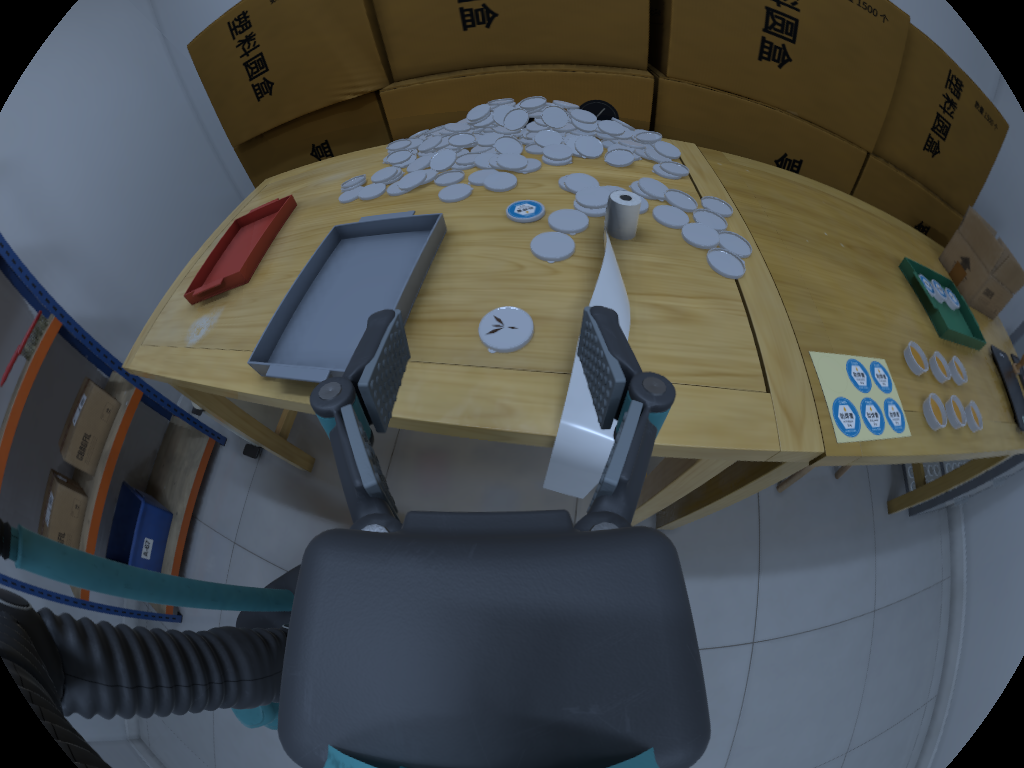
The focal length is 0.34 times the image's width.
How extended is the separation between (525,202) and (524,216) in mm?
39

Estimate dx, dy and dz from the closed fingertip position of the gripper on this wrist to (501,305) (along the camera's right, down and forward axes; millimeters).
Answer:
(-3, -66, 221)

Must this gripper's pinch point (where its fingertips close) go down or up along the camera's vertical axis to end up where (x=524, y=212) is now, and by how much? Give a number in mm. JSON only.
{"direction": "up", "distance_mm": 217}

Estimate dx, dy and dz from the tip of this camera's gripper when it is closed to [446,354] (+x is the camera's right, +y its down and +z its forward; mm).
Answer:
(-55, -12, 196)

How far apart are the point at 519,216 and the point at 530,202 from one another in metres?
0.04

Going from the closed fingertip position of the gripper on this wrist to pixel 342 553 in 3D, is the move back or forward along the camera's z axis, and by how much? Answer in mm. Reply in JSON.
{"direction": "back", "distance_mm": 85}

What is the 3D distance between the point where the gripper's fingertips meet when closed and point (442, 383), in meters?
0.19

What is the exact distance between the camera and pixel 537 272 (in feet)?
1.24

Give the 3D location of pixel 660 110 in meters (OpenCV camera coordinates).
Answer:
(0.335, -0.617, 0.568)

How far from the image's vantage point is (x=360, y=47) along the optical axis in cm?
49.4

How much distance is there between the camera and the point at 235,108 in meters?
0.57

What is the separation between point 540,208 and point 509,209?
0.141 feet

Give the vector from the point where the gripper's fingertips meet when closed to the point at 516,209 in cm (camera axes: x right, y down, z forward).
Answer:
(1.4, -22.5, 30.6)

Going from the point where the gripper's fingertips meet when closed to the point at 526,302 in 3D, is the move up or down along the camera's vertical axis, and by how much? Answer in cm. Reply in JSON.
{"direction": "up", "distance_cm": 6.9}

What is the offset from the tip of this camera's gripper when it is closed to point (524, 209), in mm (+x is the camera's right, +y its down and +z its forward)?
(25, -224, 304)

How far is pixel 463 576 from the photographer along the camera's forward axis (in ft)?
0.16

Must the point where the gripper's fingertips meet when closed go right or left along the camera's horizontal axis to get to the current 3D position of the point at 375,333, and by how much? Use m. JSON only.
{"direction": "left", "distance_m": 0.041}

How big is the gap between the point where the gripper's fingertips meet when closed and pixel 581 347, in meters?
0.04

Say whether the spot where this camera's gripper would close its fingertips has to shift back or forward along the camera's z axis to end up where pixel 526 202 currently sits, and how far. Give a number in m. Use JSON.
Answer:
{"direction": "forward", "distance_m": 0.314}

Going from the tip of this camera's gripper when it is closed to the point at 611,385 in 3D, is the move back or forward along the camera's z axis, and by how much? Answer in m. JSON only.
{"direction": "back", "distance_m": 0.029}
